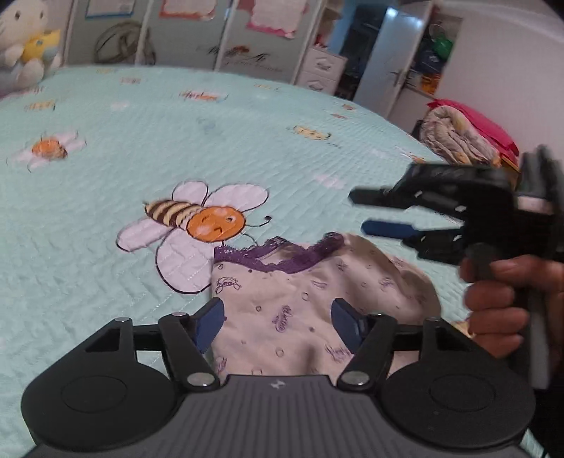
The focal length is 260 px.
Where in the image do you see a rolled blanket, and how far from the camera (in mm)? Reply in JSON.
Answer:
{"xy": [455, 137], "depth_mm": 1327}

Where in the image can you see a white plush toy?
(25, 39)

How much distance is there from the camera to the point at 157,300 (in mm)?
184

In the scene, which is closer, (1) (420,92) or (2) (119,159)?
(2) (119,159)

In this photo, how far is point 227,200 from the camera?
0.308 m

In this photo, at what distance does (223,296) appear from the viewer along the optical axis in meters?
0.194

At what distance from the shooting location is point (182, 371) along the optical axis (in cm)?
6.3

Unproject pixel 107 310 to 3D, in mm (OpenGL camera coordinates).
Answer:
(-127, -55, -161)

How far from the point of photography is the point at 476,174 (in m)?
0.136

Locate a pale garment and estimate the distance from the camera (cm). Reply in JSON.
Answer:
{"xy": [300, 303], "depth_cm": 20.3}

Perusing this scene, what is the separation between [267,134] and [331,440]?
0.551 metres

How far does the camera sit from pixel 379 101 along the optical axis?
2452 mm

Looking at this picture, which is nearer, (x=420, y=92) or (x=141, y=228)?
(x=141, y=228)

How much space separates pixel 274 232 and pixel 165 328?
8.14 inches

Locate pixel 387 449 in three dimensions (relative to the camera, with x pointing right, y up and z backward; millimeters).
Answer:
(24, -45, -39)

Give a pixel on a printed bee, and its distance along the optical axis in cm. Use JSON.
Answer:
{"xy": [197, 220], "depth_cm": 26.5}

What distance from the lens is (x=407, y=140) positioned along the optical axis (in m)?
1.039

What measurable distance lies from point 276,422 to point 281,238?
0.753 ft

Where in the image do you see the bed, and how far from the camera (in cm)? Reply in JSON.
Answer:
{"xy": [141, 116], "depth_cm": 44.5}

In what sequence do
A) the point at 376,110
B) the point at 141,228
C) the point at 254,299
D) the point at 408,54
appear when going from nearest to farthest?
the point at 254,299, the point at 141,228, the point at 408,54, the point at 376,110

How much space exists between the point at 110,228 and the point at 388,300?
0.274 metres

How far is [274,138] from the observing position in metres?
0.515
